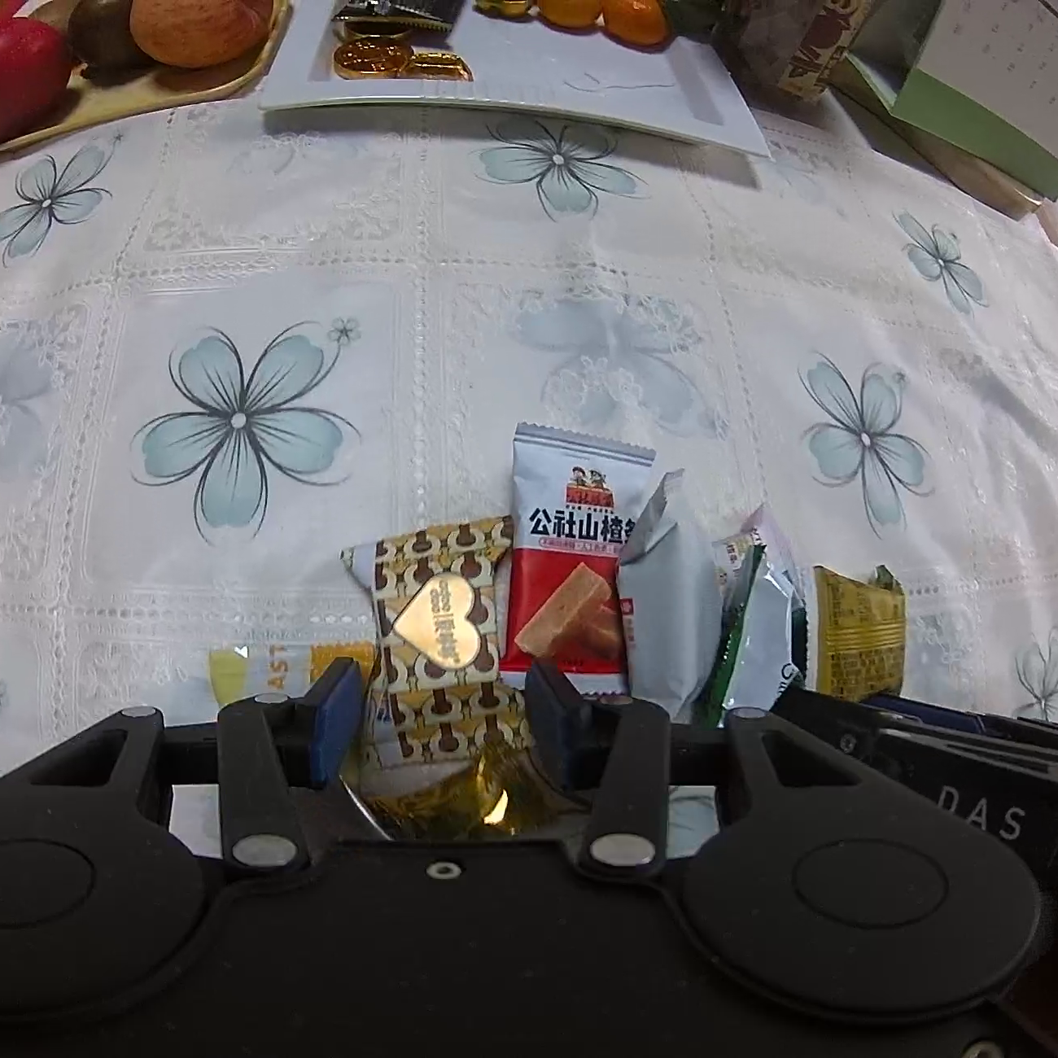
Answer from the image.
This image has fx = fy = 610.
Query: Of the heart and the green-and-white packet at pixel column 757, row 642, how many sit further right in the photo than the green-and-white packet at pixel column 757, row 642: one or none?
Result: none
Query: If the yellow packet at pixel column 856, row 627 were shoved to the left across the picture, would it head toward the edge or the middle?
Result: the middle
Query: Is the pixel column number of the yellow packet at pixel column 856, row 627 higher than that of the image's centre column?
Result: yes
